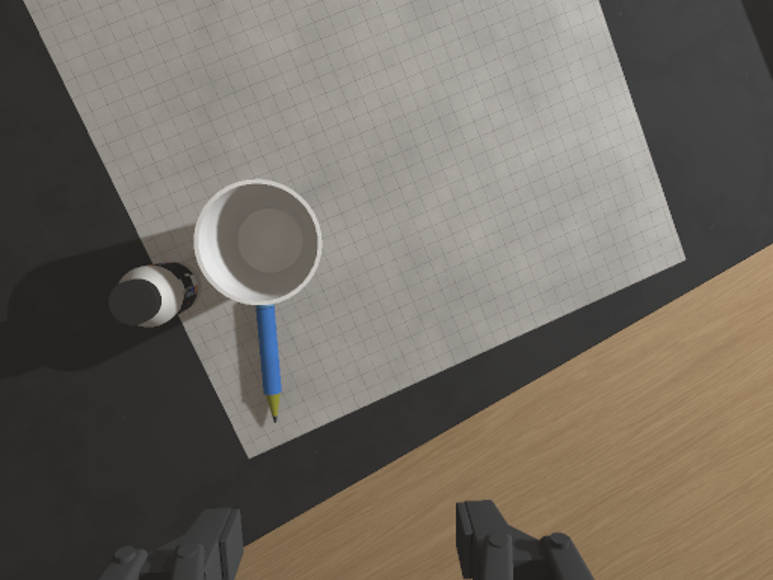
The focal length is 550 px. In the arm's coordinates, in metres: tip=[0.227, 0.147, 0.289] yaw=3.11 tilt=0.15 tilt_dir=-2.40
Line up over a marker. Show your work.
Marker: pixel (269, 355)
Where the gripper would land: (327, 326)
Gap right in the image: about -0.051 m
Gap up in the image: about -0.021 m
Image right, in the arm's axes = (cos(yaw), sin(yaw)) = (cos(3.11), sin(3.11)) = (-1.000, 0.032)
Image up, in the arm's axes = (-sin(yaw), cos(yaw)) = (-0.032, -1.000)
Move = gap right * image right + gap up * image up = -0.051 * (-1.000, 0.032) + (-0.021) * (-0.032, -1.000) = (0.052, 0.019) m
Goal = tip + move = (0.227, 0.147) + (0.052, 0.019) = (0.279, 0.166) m
Distance to move = sqrt(0.052^2 + 0.019^2) = 0.055 m
Lined up to begin with (within 0.02 m)? 0.055 >= 0.02, so no
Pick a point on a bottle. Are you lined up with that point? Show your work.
Bottle: pixel (154, 293)
Where the gripper would land: (327, 326)
Gap right in the image: about -0.115 m
Gap up in the image: about 0.045 m
Image right, in the arm's axes = (cos(yaw), sin(yaw)) = (cos(3.11), sin(3.11)) = (-1.000, 0.032)
Image up, in the arm's axes = (-sin(yaw), cos(yaw)) = (-0.032, -1.000)
Move = gap right * image right + gap up * image up = -0.115 * (-1.000, 0.032) + 0.045 * (-0.032, -1.000) = (0.114, -0.049) m
Goal = tip + move = (0.227, 0.147) + (0.114, -0.049) = (0.341, 0.098) m
Distance to move = sqrt(0.114^2 + (-0.049)^2) = 0.124 m
Lined up (within 0.02 m)? 0.124 >= 0.02, so no
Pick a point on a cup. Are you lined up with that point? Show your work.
Cup: pixel (257, 242)
Where the gripper would land: (327, 326)
Gap right in the image: about -0.058 m
Gap up in the image: about 0.076 m
Image right, in the arm's axes = (cos(yaw), sin(yaw)) = (cos(3.11), sin(3.11)) = (-1.000, 0.032)
Image up, in the arm's axes = (-sin(yaw), cos(yaw)) = (-0.032, -1.000)
Move = gap right * image right + gap up * image up = -0.058 * (-1.000, 0.032) + 0.076 * (-0.032, -1.000) = (0.056, -0.078) m
Goal = tip + move = (0.227, 0.147) + (0.056, -0.078) = (0.283, 0.069) m
Distance to move = sqrt(0.056^2 + (-0.078)^2) = 0.096 m
Lined up (within 0.02 m)? 0.096 >= 0.02, so no
